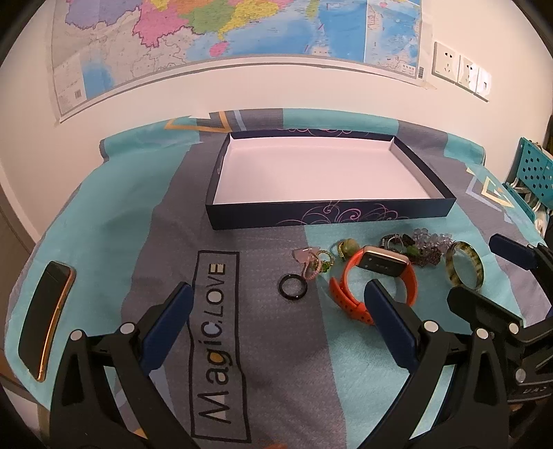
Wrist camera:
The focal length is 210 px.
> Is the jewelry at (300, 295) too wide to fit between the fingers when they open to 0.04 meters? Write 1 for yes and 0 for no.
0
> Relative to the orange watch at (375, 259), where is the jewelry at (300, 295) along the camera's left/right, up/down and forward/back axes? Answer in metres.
0.063 to the left / 0.026 down / 0.004 back
